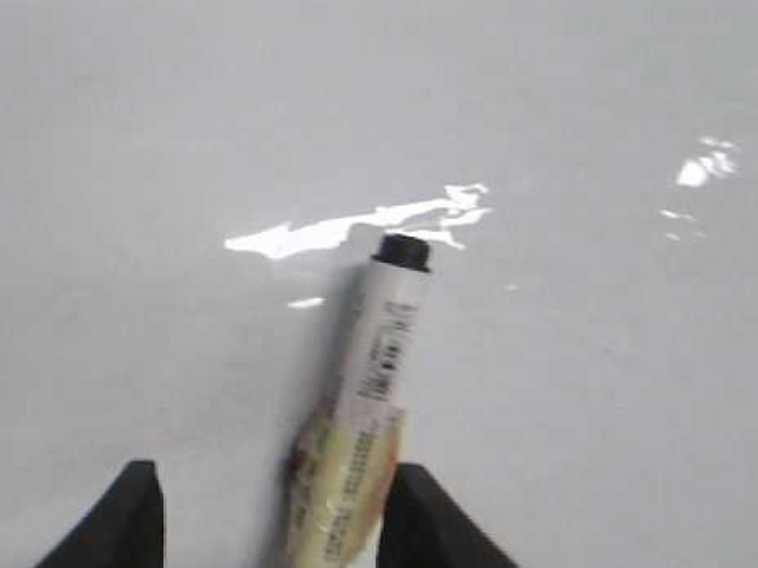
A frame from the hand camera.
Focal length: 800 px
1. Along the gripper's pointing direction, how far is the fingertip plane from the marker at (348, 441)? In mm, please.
Depth-wise, along the approach, the marker at (348, 441) lies in front of the fingers by 77 millimeters.
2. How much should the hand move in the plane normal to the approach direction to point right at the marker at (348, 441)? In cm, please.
The in-plane displacement from the gripper axis to the marker at (348, 441) amounts to 2.0 centimeters to the right and 3.4 centimeters down.
